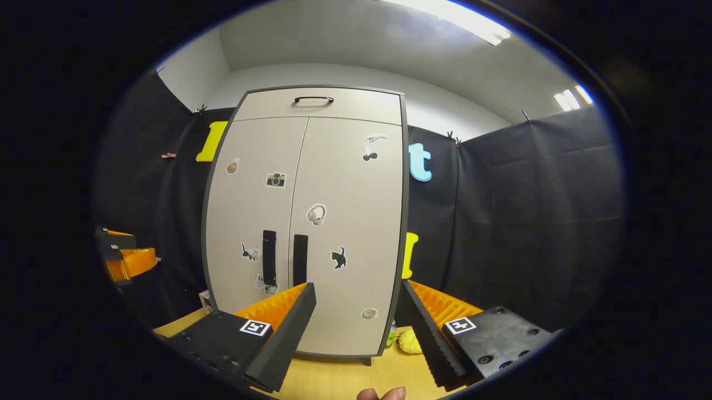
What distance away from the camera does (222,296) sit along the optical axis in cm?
32.2

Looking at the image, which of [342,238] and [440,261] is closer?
[342,238]

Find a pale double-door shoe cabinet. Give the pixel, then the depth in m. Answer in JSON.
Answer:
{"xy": [311, 184], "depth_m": 0.387}

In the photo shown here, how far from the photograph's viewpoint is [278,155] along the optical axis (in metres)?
0.389

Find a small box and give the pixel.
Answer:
[206, 301]

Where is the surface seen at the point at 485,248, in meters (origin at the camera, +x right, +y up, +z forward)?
(0.643, -0.251, 0.696)

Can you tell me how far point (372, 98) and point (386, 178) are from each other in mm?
292

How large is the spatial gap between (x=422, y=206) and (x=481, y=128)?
1523 millimetres

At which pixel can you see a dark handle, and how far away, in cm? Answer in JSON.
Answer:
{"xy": [314, 97], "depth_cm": 41.2}

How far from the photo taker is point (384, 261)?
14.86 inches

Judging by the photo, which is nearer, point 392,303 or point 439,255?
point 392,303

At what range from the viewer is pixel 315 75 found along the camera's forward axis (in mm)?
1135

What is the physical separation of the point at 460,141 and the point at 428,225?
2.489 feet

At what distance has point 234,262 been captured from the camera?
1.126ft

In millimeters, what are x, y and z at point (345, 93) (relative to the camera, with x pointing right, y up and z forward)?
(-34, 379, 437)

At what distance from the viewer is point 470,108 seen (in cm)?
150.3

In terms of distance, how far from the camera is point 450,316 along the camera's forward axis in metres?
0.078

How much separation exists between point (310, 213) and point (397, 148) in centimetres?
27.3

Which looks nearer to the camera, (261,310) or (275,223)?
(261,310)

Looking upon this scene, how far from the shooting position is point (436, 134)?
1.091 m
